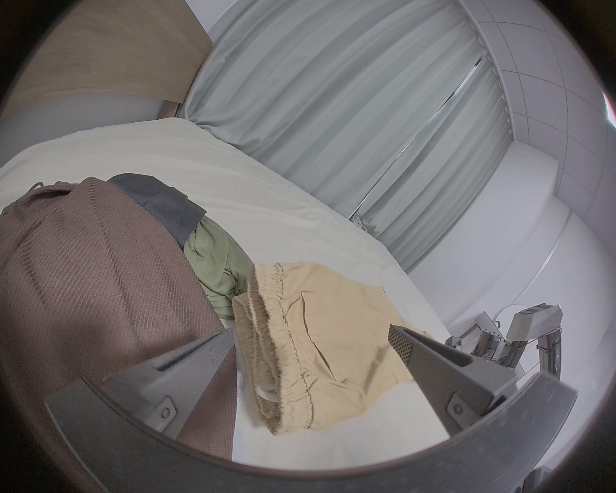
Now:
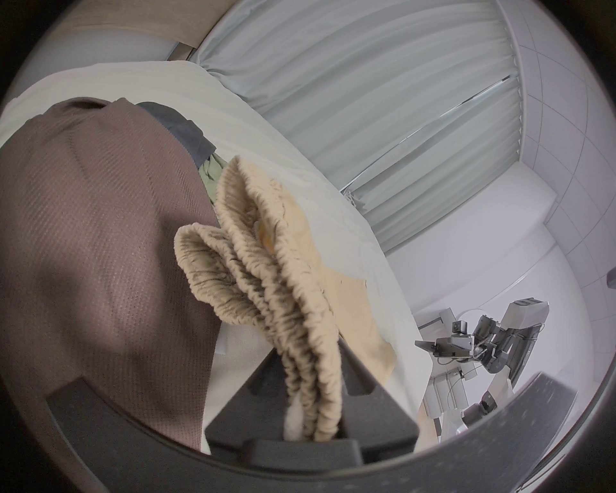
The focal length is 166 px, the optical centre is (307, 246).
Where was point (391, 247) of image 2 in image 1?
[412, 263]
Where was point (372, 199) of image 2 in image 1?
[382, 220]
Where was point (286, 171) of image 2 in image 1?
[290, 215]
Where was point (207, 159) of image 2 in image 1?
[193, 230]
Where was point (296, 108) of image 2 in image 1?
[289, 146]
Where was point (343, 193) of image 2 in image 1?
[351, 220]
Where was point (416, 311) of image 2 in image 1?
[452, 322]
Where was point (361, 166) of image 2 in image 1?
[364, 190]
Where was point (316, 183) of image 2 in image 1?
[323, 219]
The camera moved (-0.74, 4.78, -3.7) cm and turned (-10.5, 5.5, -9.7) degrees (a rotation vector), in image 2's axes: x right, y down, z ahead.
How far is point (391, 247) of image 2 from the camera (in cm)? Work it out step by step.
In image 1: (412, 263)
Lens distortion: too large to triangulate
Depth ≈ 213.3 cm
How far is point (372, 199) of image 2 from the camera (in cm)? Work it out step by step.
In image 1: (382, 220)
Lens distortion: small
Without the rotation = (382, 220) rotated by (10.5, -5.5, 9.7) degrees = (372, 201)
Shift in y = 201 − 199 = 2 px, too small to triangulate
Depth ≈ 150.8 cm
